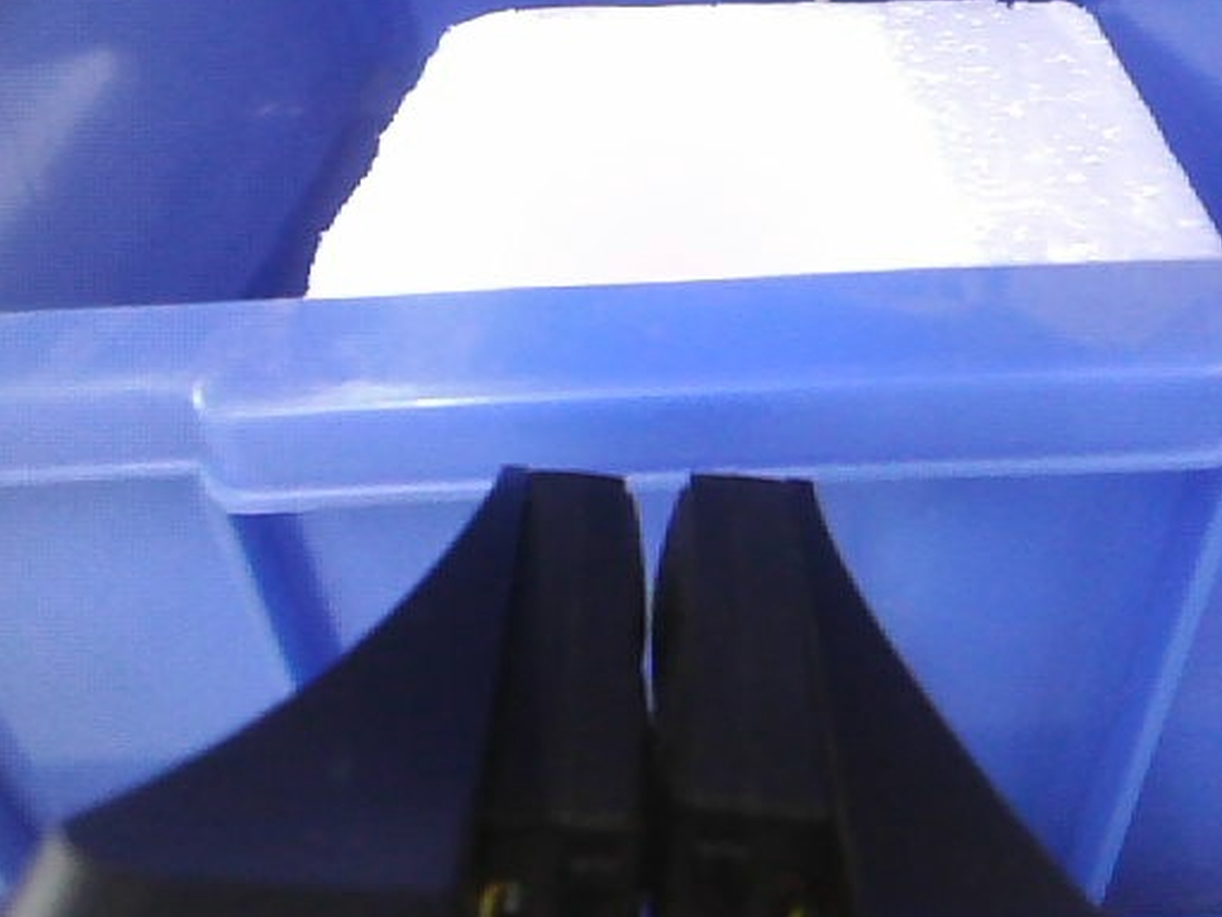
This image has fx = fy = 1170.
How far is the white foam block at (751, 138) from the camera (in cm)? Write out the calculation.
Real span ≈ 23.8 cm
Opposite edges: (381, 156), (1151, 120)
Apparent span = √((1151 − 381)² + (156 − 120)²) = 771 px
Depth = focal length × real span ÷ apparent span = 1170 × 23.8 ÷ 771 = 36.1 cm
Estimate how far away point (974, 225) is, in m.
0.323
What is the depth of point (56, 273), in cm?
29.3
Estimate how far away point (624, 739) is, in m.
0.079
